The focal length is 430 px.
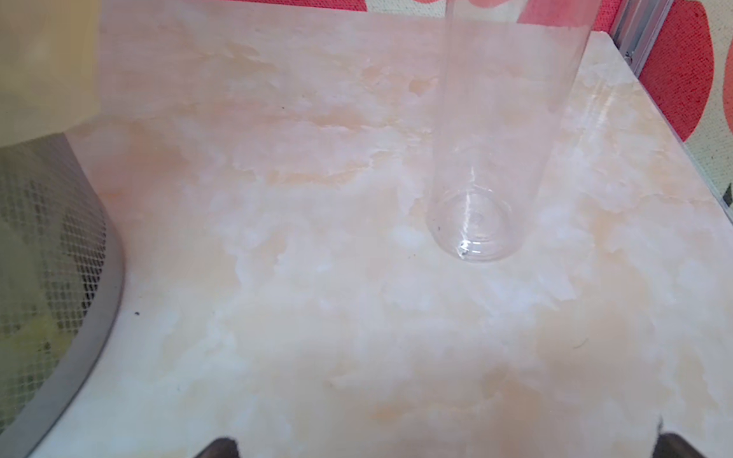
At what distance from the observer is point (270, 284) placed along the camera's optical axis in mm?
212

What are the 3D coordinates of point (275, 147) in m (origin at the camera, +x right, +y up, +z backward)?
(-0.052, 0.046, -0.272)

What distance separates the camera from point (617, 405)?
0.170 metres

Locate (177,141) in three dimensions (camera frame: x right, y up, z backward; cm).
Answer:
(-10.8, 4.9, -27.6)

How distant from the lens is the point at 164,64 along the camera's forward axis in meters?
0.327

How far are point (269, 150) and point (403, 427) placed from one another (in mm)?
171

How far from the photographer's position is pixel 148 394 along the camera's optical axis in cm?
18.3

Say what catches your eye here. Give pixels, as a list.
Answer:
- tall slim tube [495, 114]

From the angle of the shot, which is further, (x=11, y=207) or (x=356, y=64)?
(x=356, y=64)

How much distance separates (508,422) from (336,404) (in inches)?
2.75

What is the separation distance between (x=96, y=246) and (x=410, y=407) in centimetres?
14.5

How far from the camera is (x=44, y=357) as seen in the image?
168mm

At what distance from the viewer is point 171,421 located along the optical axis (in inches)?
6.93

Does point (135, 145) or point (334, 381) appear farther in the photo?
point (135, 145)

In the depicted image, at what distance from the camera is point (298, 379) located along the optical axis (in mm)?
183

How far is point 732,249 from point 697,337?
0.239 feet

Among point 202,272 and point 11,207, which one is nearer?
point 11,207

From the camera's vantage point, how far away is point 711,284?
0.206m
